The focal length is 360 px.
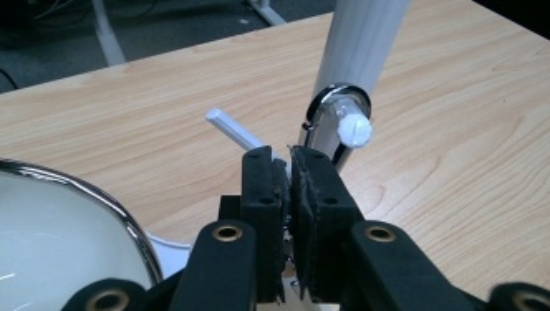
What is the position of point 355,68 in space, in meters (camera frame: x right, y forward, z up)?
(0.022, 0.103, 0.024)

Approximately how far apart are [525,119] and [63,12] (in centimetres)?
182.5

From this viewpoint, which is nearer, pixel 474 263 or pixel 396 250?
pixel 396 250

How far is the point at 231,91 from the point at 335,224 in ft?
0.89

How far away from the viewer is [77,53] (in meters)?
1.38

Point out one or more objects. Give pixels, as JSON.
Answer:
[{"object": "short white peg", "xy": [353, 128]}]

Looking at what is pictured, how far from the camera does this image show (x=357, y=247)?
7.1cm

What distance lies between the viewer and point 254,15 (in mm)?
1693

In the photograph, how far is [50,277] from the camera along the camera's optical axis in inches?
6.16

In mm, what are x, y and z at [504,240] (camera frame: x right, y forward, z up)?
(157, 259, -59)

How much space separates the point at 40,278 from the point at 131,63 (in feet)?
0.80

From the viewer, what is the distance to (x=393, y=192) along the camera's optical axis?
0.907 ft

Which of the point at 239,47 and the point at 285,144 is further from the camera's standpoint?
the point at 239,47

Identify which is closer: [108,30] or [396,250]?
[396,250]

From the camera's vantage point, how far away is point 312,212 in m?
0.08

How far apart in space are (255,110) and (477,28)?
1.057 feet

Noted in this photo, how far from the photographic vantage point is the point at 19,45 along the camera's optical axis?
4.532ft

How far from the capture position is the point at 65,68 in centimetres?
131.5
